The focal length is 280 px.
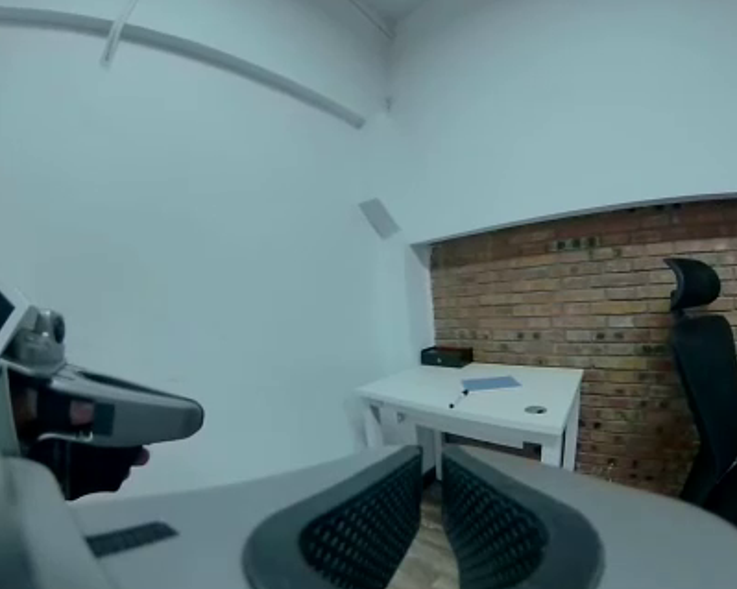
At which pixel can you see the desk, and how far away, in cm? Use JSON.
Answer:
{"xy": [471, 399], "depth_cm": 84.1}

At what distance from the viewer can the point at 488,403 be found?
0.783 metres

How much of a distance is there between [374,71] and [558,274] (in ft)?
5.336

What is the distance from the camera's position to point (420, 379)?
46.02 inches

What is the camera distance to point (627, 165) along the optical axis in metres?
0.712

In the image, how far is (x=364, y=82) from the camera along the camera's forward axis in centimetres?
147.5

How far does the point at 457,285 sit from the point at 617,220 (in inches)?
33.22

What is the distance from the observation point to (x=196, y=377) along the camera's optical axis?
916 mm

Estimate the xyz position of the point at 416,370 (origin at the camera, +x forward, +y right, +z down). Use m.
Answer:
(1.339, 0.231, 0.377)

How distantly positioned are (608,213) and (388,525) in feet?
4.398

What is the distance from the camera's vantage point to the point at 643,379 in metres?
0.752

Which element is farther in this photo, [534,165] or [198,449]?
[534,165]

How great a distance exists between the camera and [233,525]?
1.79 inches

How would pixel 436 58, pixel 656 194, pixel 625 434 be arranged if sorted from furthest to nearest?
pixel 436 58 > pixel 625 434 > pixel 656 194

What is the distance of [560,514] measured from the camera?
0.045 metres

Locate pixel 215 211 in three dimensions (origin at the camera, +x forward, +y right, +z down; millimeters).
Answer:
(1016, -580, -311)

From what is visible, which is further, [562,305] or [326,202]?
[326,202]

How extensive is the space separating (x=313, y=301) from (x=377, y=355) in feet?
1.532
